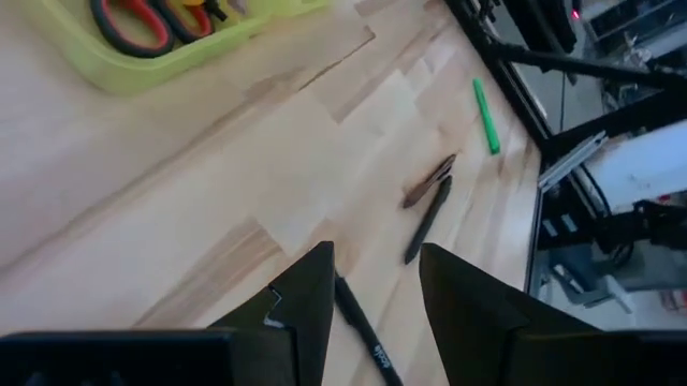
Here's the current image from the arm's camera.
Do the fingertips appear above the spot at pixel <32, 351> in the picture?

Yes.

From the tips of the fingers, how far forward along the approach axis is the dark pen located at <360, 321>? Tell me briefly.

That'd be 11.1 cm.

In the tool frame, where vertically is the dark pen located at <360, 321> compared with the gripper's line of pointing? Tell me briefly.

Move 11.7 cm down.

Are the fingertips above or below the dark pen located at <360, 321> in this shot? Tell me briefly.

In the shot, the fingertips are above the dark pen located at <360, 321>.

